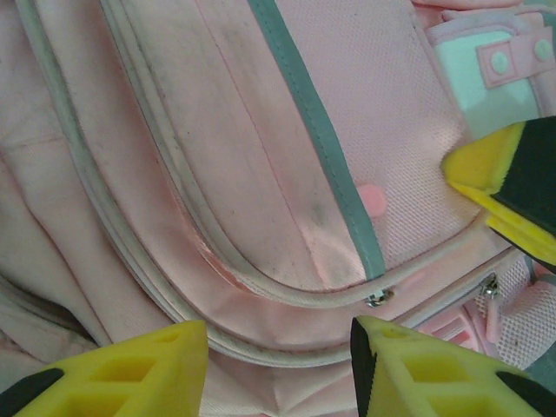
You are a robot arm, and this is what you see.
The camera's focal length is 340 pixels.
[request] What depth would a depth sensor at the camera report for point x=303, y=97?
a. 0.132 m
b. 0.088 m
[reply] a. 0.132 m
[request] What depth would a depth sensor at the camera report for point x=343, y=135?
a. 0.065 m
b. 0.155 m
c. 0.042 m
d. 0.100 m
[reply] b. 0.155 m
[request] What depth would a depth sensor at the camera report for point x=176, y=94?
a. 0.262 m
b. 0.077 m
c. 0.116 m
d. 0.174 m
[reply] c. 0.116 m
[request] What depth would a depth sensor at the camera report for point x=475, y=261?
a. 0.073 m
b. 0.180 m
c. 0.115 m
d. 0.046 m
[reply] b. 0.180 m
